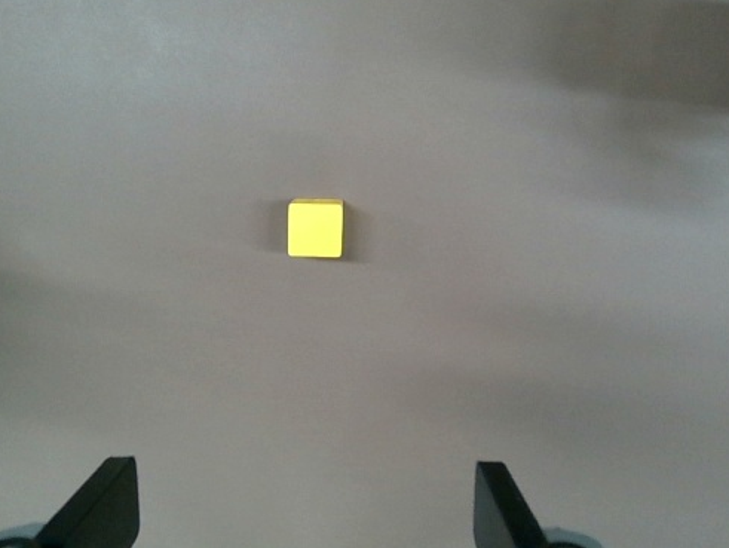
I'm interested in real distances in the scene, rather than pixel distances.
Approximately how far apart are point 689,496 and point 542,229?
351mm

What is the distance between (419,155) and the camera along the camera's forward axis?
563 mm

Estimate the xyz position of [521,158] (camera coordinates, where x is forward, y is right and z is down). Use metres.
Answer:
(0.563, 0.153, -0.113)

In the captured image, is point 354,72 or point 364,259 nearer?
point 354,72

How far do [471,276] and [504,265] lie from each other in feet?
0.115

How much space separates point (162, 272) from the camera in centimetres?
59.1

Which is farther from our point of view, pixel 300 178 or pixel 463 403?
pixel 463 403

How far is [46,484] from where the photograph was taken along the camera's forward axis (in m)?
0.648

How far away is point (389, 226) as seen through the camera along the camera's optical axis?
57.9 cm

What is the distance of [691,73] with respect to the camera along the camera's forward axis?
1.786ft

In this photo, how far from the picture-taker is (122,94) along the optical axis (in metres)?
0.550

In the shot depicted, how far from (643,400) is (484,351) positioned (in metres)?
0.181

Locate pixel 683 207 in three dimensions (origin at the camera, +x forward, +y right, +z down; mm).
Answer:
(574, 316, -67)

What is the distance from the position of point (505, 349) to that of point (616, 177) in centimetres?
20.5

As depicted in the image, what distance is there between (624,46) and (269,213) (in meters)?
0.374

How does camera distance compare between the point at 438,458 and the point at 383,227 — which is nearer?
the point at 383,227

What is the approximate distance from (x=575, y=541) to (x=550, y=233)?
35.6cm

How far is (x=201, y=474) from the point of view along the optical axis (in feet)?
2.111

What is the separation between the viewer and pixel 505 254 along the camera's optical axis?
1.921ft

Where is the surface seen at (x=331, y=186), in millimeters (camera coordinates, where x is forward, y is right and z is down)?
(570, -33, -87)

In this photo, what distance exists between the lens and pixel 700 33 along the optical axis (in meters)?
0.536
